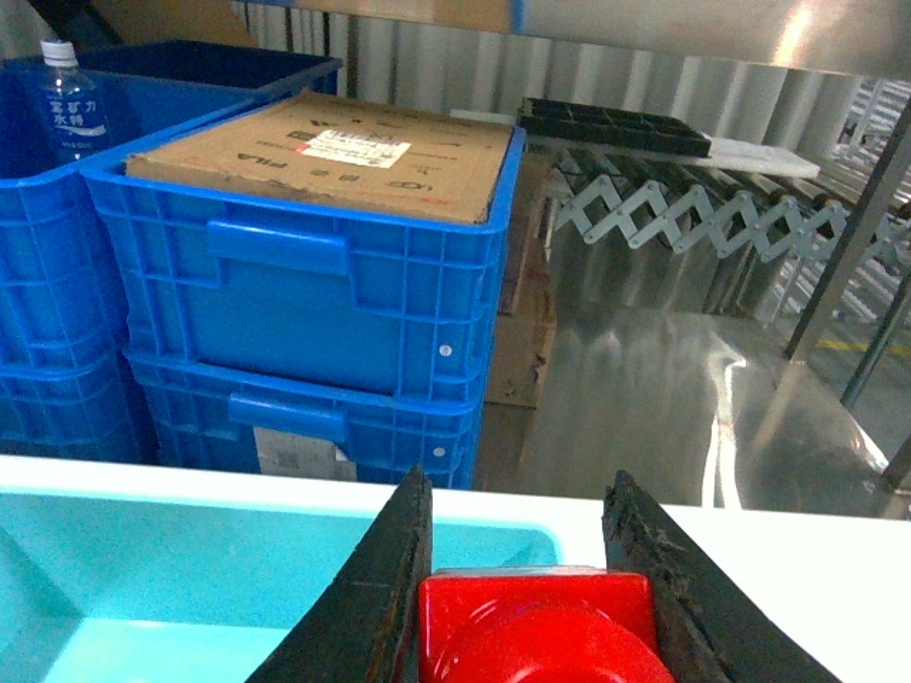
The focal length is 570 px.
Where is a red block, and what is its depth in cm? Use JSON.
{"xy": [567, 625], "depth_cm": 6.6}
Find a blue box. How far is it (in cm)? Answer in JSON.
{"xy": [87, 413], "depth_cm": 48.9}
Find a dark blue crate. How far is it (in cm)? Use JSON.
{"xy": [207, 406], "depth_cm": 51.2}
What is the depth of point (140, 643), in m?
0.337
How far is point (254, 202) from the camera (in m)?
0.401
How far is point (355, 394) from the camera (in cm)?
48.1
